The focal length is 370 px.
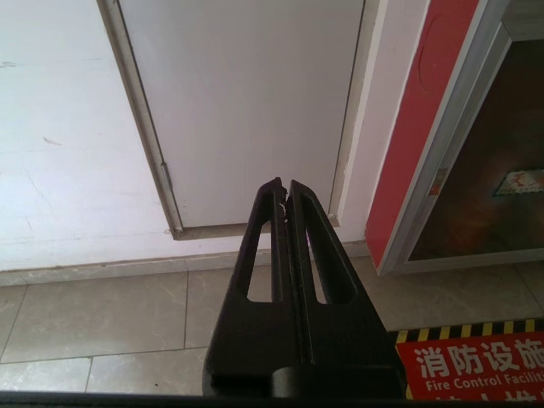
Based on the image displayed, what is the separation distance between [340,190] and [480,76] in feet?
1.840

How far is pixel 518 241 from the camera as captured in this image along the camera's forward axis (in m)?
1.145

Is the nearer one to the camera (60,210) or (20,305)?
(60,210)

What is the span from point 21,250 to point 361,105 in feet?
3.921

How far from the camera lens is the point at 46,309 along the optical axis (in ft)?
4.219

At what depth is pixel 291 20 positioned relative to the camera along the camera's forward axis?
0.790 metres

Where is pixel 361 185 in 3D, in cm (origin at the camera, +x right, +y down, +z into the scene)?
(27.2, -5.7, 114.6)

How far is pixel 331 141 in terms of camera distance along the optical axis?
3.436 ft

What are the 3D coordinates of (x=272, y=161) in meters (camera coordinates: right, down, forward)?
(0.000, -0.124, 1.079)

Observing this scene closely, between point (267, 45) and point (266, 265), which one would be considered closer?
point (267, 45)

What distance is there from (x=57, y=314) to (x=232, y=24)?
1.141m

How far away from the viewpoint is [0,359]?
46.27 inches

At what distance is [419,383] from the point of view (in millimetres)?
1122

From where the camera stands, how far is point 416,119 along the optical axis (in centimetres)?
86.0

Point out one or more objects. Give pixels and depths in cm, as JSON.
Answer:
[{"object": "red floor sign", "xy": [489, 368], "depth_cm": 114.5}]

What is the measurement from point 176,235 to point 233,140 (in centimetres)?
43.4

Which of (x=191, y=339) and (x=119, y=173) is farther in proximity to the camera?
(x=191, y=339)

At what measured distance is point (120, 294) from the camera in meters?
1.319
